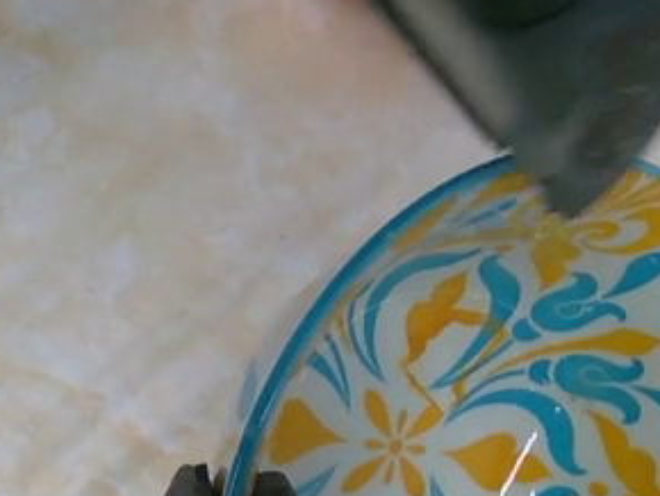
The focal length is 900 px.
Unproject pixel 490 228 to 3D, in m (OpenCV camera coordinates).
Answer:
(0.030, -0.003, 0.171)

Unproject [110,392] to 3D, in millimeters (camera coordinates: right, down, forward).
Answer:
(-84, 55, 332)

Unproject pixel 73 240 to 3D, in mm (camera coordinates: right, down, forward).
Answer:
(-100, -3, 344)

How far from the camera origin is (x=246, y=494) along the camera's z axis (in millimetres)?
125

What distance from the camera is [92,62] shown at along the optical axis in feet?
1.201

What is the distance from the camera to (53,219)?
1.130 ft

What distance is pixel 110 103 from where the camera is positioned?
36.4 centimetres

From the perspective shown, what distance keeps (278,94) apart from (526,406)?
0.738 ft

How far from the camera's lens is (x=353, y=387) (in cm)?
17.4

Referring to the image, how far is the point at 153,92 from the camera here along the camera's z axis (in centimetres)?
37.0

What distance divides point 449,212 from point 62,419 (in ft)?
0.712

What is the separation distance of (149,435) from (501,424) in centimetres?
17.9

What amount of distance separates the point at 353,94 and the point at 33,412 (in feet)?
0.619

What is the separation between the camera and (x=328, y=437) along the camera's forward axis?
0.558 feet

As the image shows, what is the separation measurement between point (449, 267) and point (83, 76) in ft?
0.775

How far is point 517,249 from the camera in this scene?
0.577 ft

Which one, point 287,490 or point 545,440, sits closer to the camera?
point 287,490

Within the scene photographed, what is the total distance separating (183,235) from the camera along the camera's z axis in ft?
1.171

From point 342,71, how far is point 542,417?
0.769ft
